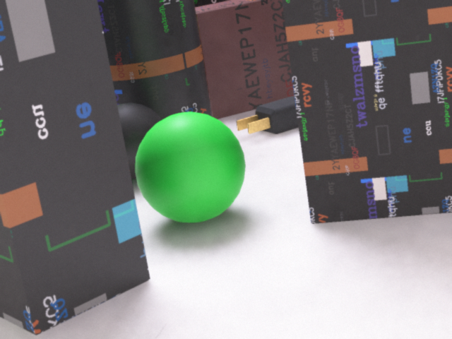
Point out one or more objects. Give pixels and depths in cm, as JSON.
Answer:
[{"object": "box", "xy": [244, 54], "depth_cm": 60.7}]

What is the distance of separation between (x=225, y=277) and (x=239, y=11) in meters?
0.283

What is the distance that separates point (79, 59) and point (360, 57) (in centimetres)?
11.8

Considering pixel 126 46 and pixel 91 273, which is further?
pixel 126 46

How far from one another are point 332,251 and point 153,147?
9.5cm

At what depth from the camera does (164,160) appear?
0.397m

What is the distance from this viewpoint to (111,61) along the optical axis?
529mm

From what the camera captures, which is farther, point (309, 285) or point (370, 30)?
point (370, 30)

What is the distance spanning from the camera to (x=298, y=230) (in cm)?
39.5

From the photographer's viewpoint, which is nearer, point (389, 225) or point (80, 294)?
point (80, 294)

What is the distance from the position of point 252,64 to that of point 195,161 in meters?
0.229

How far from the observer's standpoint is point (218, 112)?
23.94 inches

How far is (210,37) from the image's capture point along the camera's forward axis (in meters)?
0.594

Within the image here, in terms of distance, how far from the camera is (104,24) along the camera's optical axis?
522 millimetres

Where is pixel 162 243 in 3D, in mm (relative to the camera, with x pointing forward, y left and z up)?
(405, 29, -34)

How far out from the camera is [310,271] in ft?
1.155

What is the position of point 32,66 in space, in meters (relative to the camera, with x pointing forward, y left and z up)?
(0.318, 0.069, 0.037)

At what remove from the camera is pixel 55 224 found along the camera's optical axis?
0.333 meters
